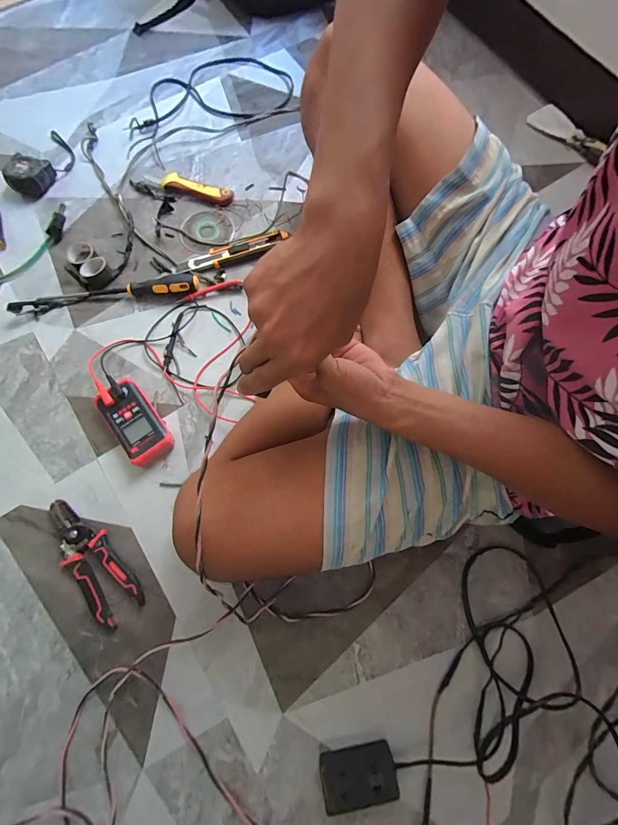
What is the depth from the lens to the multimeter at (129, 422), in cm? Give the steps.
Edges: (110, 378), (161, 459)
Actual size across the line of sight ≈ 13.4 cm
Size in the image = √((161 − 110)² + (459 − 378)²) = 96 px
Focal length ≈ 350 px
Distance = focal length × actual size / size in the image = 350 × 13.4 / 96 = 48.9 cm
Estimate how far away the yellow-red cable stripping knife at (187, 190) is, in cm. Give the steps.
Edges: (129, 181), (234, 196)
Actual size across the line of sight ≈ 18.9 cm
Size in the image = √((234 − 129)² + (196 − 181)²) = 106 px
Distance = focal length × actual size / size in the image = 350 × 18.9 / 106 = 62.4 cm
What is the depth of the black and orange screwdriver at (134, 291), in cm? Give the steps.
Edges: (6, 307), (201, 282)
Actual size across the line of sight ≈ 31.0 cm
Size in the image = √((201 − 6)² + (307 − 282)²) = 197 px
Distance = focal length × actual size / size in the image = 350 × 31.0 / 197 = 55.1 cm
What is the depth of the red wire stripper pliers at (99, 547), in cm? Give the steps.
Edges: (56, 500), (115, 630)
Actual size across the line of sight ≈ 18.0 cm
Size in the image = √((115 − 56)² + (630 − 500)²) = 143 px
Distance = focal length × actual size / size in the image = 350 × 18.0 / 143 = 44.1 cm
